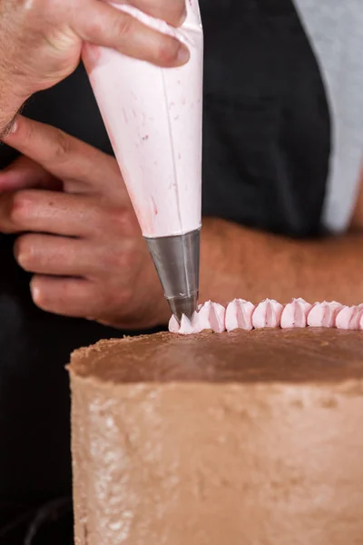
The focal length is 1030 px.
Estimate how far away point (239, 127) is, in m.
0.694
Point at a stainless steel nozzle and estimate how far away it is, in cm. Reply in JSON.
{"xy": [178, 270], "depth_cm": 49.2}
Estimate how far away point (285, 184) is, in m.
0.721
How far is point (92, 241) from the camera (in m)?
0.604
